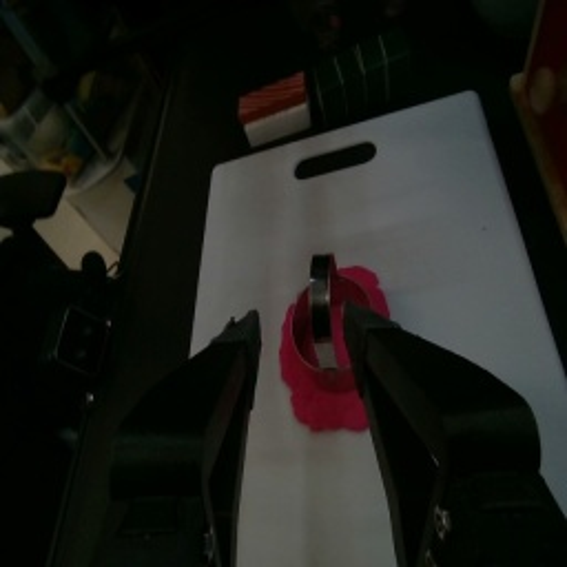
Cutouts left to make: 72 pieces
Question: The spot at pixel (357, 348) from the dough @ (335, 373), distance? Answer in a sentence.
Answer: The 3D distance between the spot at pixel (357, 348) and the dough @ (335, 373) comes to 4.3 in.

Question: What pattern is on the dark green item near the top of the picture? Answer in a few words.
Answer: Thin, pale lines

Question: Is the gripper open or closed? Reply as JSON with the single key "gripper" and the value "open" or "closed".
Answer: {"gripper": "open"}

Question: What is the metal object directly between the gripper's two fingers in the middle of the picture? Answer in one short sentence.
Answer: It is a round cutter with a handle arching over the top.

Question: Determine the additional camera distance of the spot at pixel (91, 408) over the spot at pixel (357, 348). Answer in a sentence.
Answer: Depth-wise, the spot at pixel (91, 408) exceeds the spot at pixel (357, 348) by 7.0 in.

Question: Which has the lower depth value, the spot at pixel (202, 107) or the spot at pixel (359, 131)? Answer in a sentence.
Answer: The spot at pixel (202, 107) and the spot at pixel (359, 131) differ in depth, and the closer of them is the spot at pixel (359, 131).

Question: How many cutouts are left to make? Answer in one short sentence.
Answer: There are 72 pieces left to make.

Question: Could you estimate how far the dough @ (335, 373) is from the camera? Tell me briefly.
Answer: Measured from the camera, the dough @ (335, 373) is 9.1 in away.

